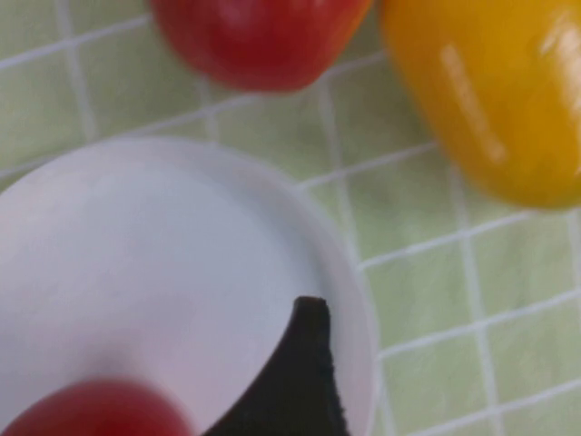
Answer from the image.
- i need the depth for the yellow mango seen at column 495, row 91
(Unit: m) Number only.
= 0.185
- i need the depth for the white plate seen at column 164, row 263
(Unit: m) Number only.
= 0.236
- i need the depth for the green checked worktop seen at column 437, row 301
(Unit: m) Number only.
= 0.241
- i need the depth for pixel column 447, row 235
(Unit: m) Number only.
= 0.238
- i need the depth for pixel column 323, row 133
(Unit: m) Number only.
= 0.233
- i need the depth for pixel column 487, row 47
(Unit: m) Number only.
= 0.180
- depth check: pixel column 567, row 131 beyond pixel column 277, row 115? Return a boolean.
= False
